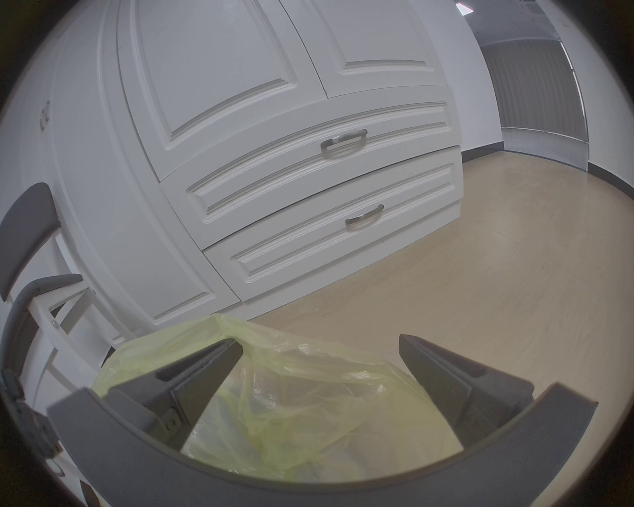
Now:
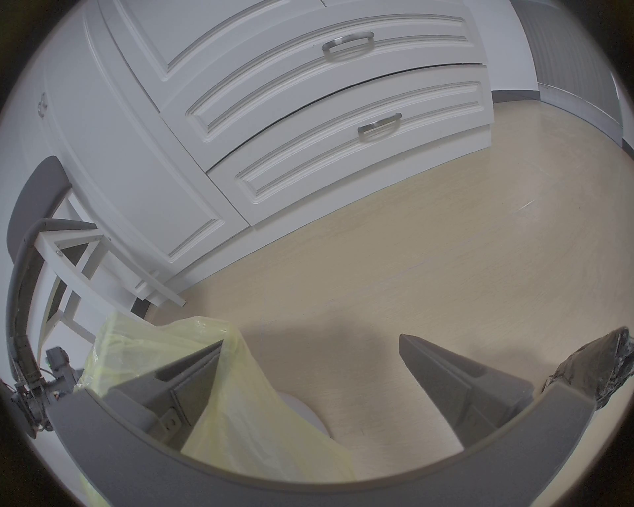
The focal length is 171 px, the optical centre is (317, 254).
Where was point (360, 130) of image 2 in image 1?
[347, 221]
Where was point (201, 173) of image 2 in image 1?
[197, 251]
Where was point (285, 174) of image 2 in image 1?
[278, 259]
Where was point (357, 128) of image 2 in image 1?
[345, 219]
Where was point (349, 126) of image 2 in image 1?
[339, 218]
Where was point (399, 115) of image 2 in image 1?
[382, 206]
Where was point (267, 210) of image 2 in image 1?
[259, 288]
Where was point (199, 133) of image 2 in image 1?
[199, 213]
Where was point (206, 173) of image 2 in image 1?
[202, 251]
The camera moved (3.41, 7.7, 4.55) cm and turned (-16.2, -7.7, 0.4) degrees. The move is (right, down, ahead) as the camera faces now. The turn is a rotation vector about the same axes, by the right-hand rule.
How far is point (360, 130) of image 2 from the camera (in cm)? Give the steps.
Match in image 1: (347, 221)
Lens distortion: too large to triangulate
Depth ≈ 31.5 cm
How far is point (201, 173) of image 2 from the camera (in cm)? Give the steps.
Match in image 1: (197, 251)
Lens distortion: too large to triangulate
Depth ≈ 33.0 cm
